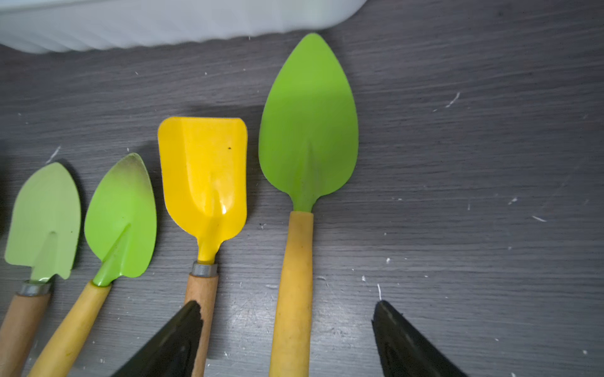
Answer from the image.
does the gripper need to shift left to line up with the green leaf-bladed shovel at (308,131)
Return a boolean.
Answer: False
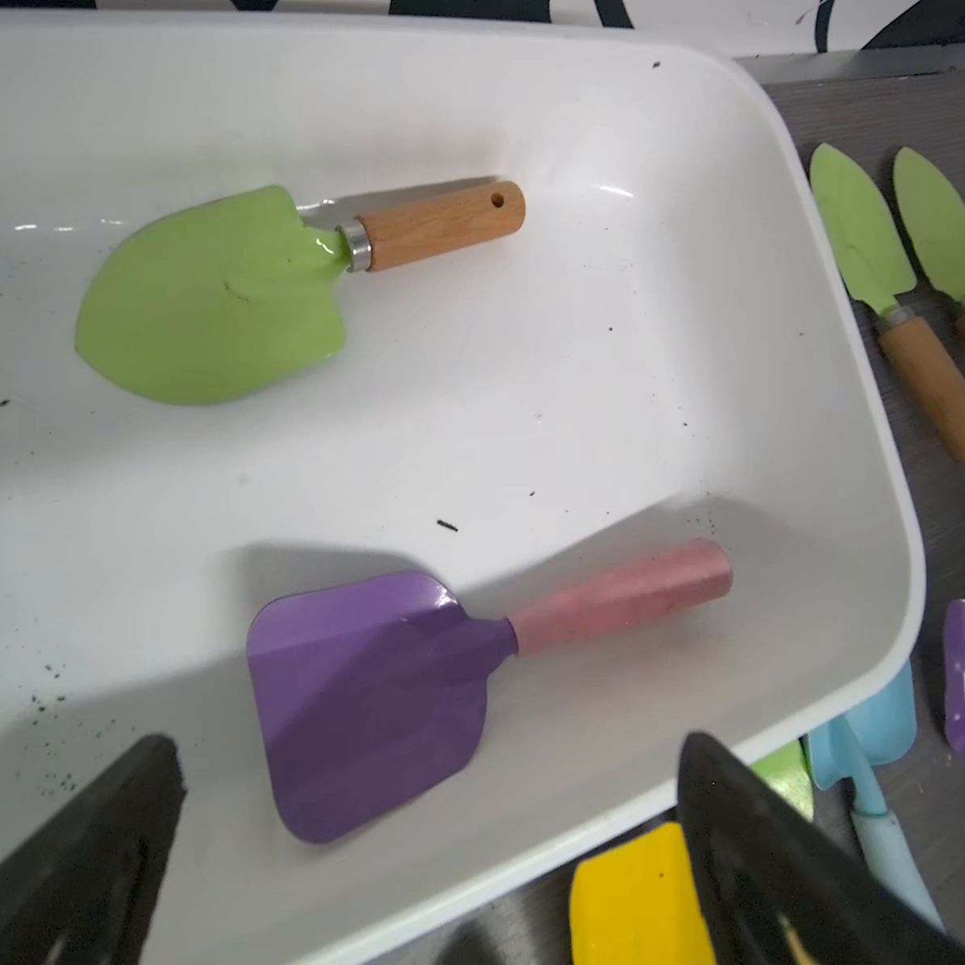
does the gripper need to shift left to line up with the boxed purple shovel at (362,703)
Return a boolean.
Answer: True
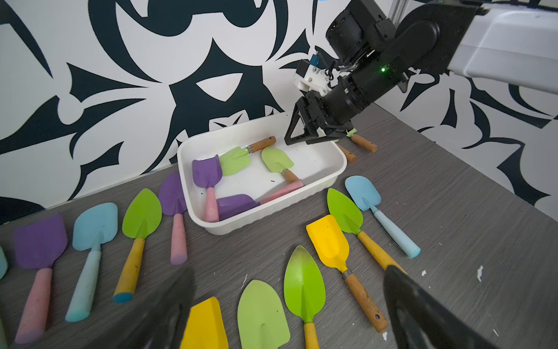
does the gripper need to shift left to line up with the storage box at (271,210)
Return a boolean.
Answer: True
